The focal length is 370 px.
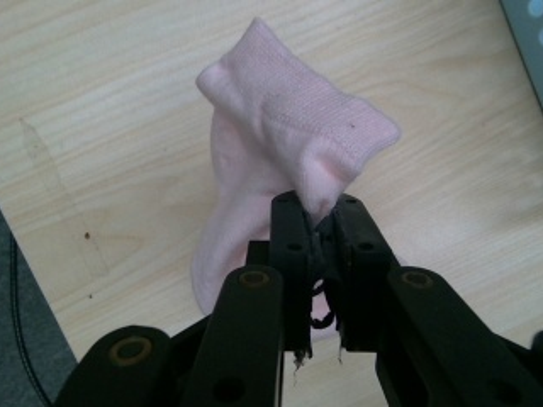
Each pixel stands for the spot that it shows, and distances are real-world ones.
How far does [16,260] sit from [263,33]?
0.917 meters

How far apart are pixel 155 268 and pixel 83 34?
125 millimetres

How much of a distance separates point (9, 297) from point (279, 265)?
970 mm

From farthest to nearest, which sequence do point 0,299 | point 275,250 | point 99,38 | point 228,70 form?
point 0,299
point 99,38
point 228,70
point 275,250

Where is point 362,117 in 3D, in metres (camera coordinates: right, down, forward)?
(0.027, -0.025, 0.107)

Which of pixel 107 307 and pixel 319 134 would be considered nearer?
pixel 319 134

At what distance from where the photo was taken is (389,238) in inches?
7.74

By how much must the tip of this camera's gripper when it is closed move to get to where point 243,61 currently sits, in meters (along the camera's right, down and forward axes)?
(-0.023, -0.054, 0.012)

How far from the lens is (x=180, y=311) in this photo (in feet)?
0.645

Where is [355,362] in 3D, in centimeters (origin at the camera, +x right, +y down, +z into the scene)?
(4.6, 8.7, 19.9)

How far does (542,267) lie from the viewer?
19.9cm

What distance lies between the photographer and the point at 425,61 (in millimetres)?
191

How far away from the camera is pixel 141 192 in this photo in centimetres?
19.2

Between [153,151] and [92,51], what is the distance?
59 millimetres

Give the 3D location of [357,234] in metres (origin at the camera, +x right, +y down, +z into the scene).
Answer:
(0.021, 0.007, 0.087)

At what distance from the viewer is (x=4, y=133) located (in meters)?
0.189

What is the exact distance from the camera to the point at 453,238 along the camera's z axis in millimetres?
197

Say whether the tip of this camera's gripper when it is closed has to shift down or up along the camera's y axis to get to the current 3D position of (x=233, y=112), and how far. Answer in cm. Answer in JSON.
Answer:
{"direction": "up", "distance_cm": 3.8}

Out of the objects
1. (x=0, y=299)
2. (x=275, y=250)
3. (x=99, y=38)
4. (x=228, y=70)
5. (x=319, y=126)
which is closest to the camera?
(x=275, y=250)

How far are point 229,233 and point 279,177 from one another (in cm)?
3.3

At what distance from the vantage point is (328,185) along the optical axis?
0.345ft

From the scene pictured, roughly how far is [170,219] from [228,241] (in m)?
0.061

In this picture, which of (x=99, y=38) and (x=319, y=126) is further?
(x=99, y=38)

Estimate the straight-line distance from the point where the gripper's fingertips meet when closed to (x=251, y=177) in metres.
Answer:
0.039

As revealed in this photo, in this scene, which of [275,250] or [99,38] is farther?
[99,38]

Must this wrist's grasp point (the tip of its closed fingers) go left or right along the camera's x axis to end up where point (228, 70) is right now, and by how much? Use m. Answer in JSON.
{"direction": "left", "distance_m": 0.028}

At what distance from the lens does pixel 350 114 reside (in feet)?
0.351
